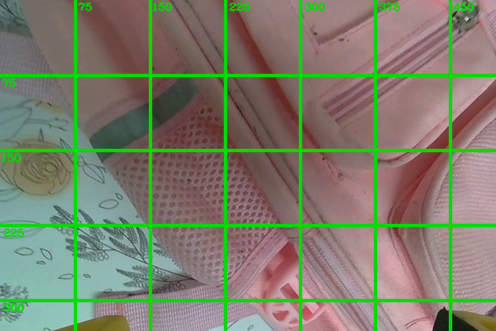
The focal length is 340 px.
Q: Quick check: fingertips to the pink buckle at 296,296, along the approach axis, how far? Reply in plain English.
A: Approx. 5.7 cm.
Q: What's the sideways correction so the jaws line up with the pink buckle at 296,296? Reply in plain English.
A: 0.7 cm right or so.
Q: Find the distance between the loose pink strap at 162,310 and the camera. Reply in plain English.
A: That's 18.3 cm.
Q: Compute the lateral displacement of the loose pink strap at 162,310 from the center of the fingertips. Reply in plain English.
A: For the loose pink strap at 162,310: 6.5 cm left.
